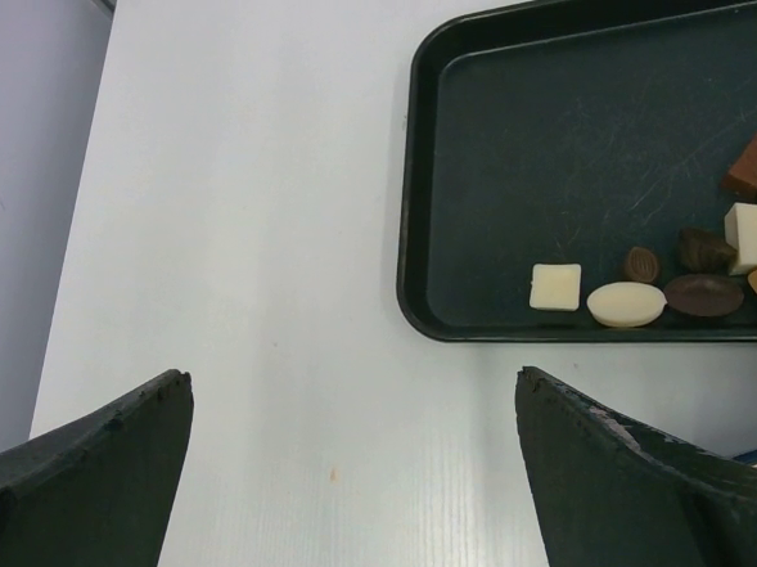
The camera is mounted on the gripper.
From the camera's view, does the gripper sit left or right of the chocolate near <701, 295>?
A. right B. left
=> B. left
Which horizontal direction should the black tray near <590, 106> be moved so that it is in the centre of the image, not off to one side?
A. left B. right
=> A. left
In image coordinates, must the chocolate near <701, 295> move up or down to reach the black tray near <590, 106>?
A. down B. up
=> B. up
